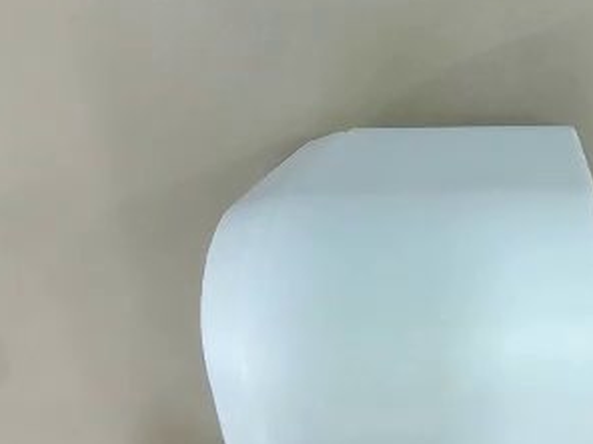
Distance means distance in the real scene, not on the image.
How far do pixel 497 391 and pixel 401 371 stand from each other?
0.038 ft

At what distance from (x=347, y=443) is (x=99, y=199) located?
8.5 cm

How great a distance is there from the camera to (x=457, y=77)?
14.8 centimetres

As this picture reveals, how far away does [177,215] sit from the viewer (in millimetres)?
151

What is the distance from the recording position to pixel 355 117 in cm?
14.8

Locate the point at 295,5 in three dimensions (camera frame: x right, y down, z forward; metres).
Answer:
(-0.001, -0.044, 0.143)

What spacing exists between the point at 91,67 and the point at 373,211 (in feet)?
0.27

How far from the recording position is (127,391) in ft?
0.52

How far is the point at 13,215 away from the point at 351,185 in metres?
0.09

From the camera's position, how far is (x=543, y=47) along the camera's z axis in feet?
0.48

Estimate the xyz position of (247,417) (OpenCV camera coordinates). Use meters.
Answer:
(-0.006, 0.024, 0.088)

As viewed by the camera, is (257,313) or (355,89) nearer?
(257,313)

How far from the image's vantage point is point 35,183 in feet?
0.48

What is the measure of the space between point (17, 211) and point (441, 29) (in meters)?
0.10

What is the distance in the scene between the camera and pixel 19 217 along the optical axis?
0.15 meters

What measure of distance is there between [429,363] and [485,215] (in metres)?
0.02

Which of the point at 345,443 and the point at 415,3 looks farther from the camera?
the point at 415,3

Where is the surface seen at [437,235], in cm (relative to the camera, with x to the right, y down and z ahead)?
(1.7, 0.2, 8.5)

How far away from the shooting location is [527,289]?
0.08m

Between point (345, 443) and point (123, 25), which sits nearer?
point (345, 443)

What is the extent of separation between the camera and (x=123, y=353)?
15.6cm
